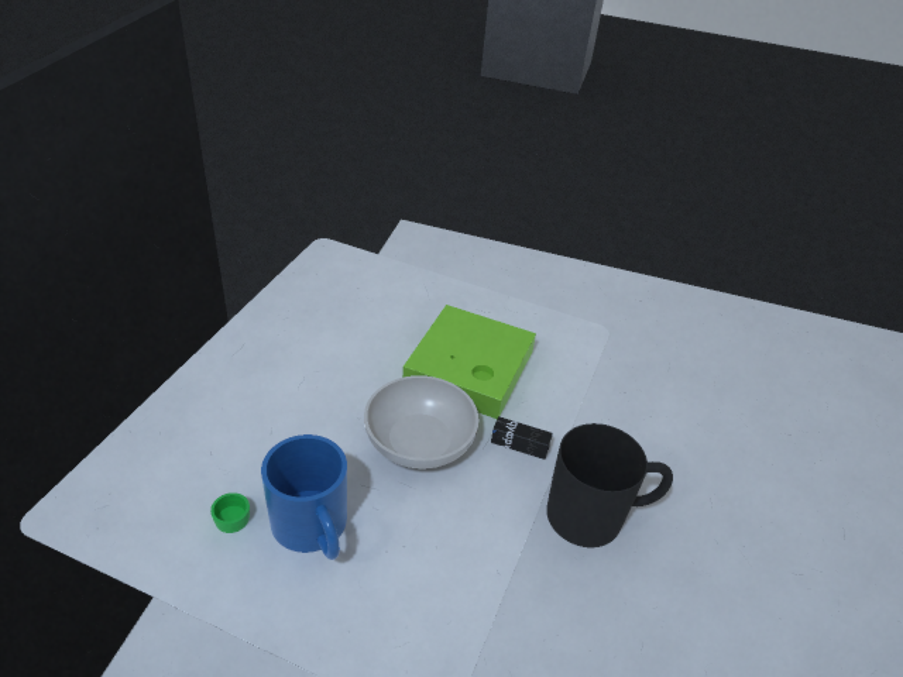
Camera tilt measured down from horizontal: 41°
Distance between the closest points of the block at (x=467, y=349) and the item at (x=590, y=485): 10.5 centimetres
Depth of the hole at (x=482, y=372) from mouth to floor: 1.0 centimetres
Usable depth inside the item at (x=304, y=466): 7.5 centimetres
